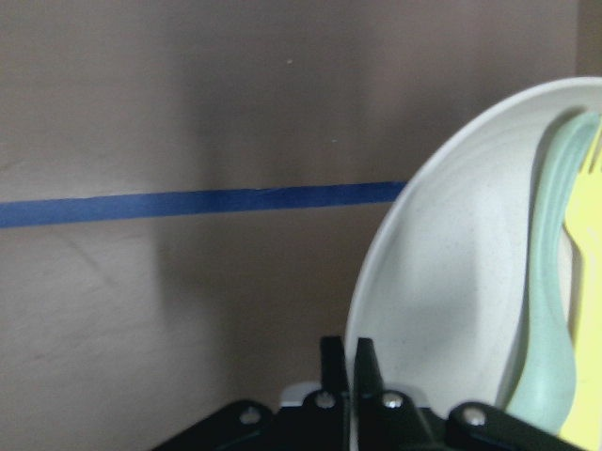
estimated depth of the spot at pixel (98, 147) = 18.6 cm.
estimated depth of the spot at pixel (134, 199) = 19.2 cm.
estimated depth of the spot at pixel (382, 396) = 11.2 cm.
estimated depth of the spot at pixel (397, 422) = 9.9 cm.
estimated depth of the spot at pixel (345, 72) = 21.3 cm.
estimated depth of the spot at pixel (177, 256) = 19.9 cm.
